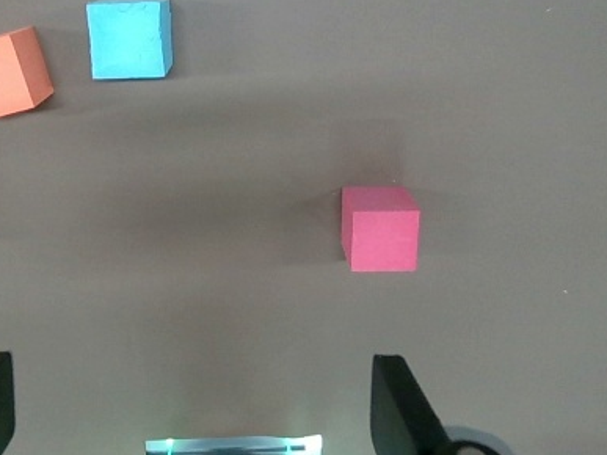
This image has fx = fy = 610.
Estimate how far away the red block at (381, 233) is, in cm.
55.9
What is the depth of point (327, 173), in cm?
57.9
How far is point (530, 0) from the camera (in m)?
0.530
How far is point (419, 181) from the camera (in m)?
0.580
